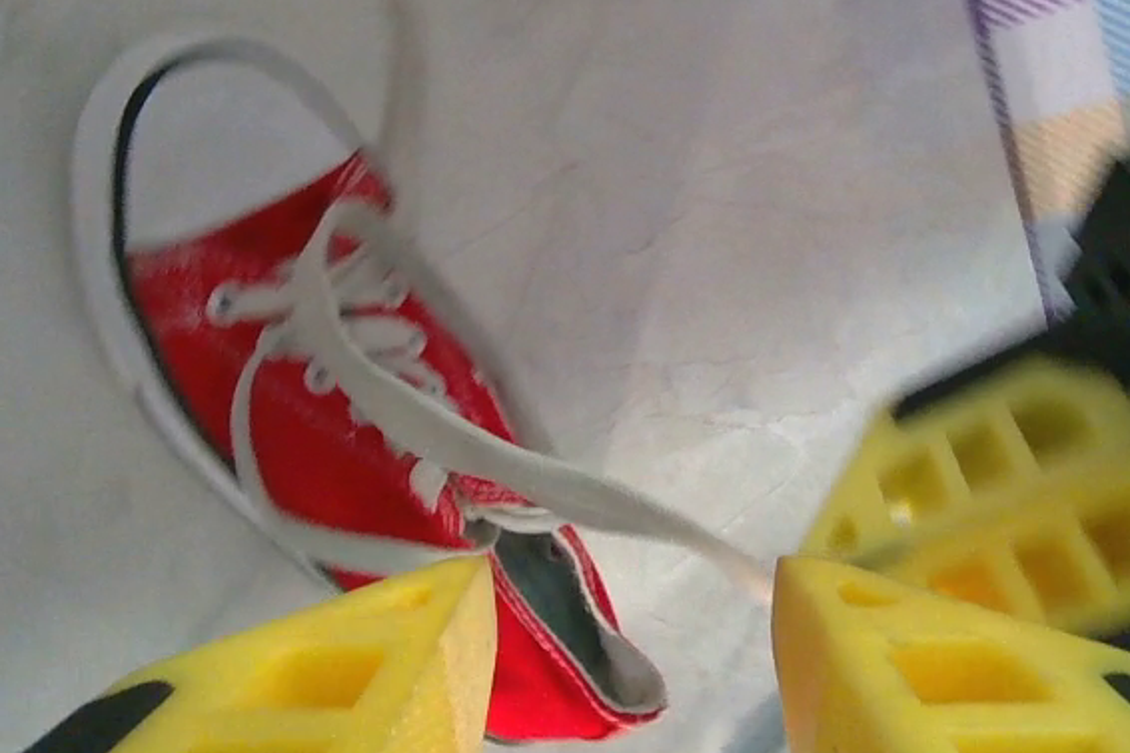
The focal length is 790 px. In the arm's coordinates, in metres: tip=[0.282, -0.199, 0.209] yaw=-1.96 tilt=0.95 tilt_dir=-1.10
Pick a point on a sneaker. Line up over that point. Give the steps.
Sneaker: at (308, 364)
Spot straight below the gripper: (194, 523)
Error right in the picture ≈ 0.016 m
Error up in the picture ≈ 0.045 m
Picture right, in the arm's axes = (cos(yaw), sin(yaw)) = (cos(-1.96), sin(-1.96)) = (-0.379, -0.925)
Picture up, in the arm's axes = (-sin(yaw), cos(yaw)) = (0.925, -0.379)
Move = error right × picture right + error up × picture up = 0.016 × (-0.379, -0.925) + 0.045 × (0.925, -0.379) = (0.036, -0.032) m
Goal = tip + move = (0.282, -0.199) + (0.036, -0.032) = (0.318, -0.231) m
Distance to move = √(0.036² + (-0.032)²) = 0.048 m
Lined up before the move (within 0.02 m)? 0.048 ≥ 0.02, so no
